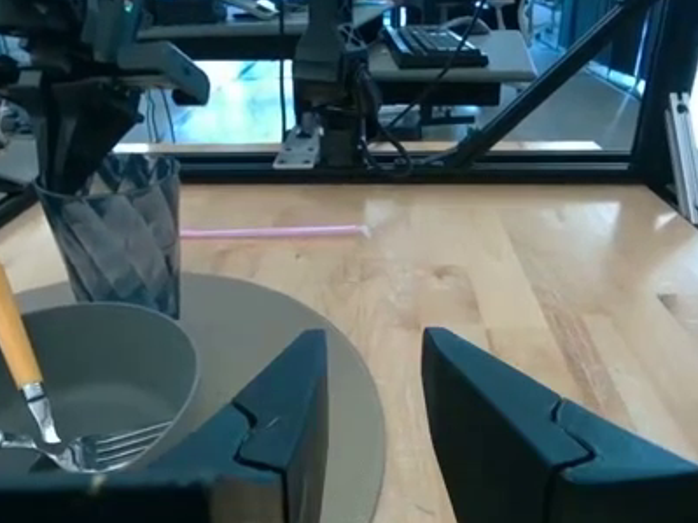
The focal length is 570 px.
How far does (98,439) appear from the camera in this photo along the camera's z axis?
32.5cm

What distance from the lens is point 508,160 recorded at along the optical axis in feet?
2.517

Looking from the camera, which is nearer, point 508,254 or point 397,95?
point 508,254

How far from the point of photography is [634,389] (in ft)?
1.260

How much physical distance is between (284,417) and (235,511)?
0.103 ft

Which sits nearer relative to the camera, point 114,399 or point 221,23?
point 114,399

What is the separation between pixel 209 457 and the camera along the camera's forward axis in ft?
0.199

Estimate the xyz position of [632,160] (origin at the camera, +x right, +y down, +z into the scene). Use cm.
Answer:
(35.1, -12.6, 72.0)

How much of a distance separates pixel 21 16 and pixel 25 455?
0.821ft

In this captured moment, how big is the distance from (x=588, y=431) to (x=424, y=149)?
0.777 metres

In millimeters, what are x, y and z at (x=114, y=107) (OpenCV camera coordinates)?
(-153, -100, 359)

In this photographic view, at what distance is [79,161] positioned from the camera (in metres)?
0.366

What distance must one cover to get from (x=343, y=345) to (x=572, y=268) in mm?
242

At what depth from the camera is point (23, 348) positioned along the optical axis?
12.63 inches

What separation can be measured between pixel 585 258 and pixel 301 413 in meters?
0.533

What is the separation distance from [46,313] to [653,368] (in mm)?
405

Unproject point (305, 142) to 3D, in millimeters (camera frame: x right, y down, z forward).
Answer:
(-61, -163, 774)

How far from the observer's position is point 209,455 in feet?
0.201

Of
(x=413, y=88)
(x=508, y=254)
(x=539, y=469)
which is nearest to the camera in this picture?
(x=539, y=469)

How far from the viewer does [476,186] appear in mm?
736

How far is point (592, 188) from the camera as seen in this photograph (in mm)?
722

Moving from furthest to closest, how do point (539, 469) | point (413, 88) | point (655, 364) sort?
point (413, 88)
point (655, 364)
point (539, 469)

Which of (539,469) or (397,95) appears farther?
(397,95)
